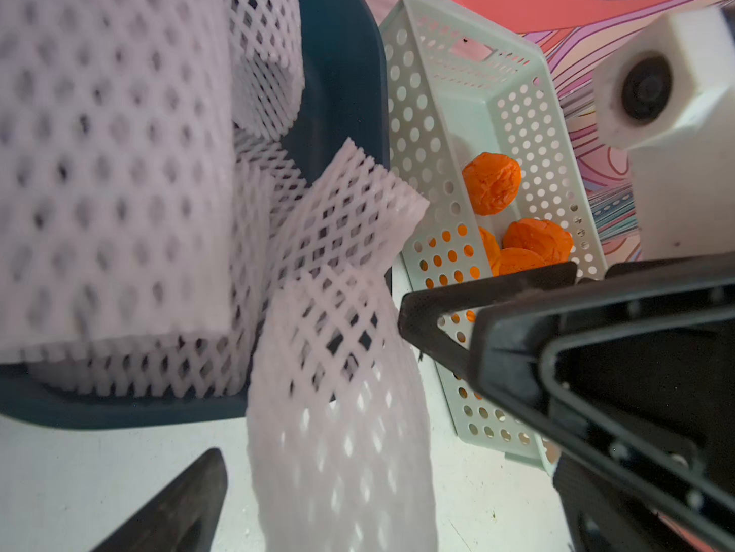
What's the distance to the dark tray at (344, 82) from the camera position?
0.245 metres
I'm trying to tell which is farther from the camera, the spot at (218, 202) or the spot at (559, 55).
the spot at (559, 55)
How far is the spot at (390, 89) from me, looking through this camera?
0.250 metres
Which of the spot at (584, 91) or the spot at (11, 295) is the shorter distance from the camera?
the spot at (11, 295)
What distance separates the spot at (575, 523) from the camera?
0.083 metres
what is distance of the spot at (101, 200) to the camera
0.088 metres
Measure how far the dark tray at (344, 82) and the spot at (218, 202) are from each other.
0.177 metres
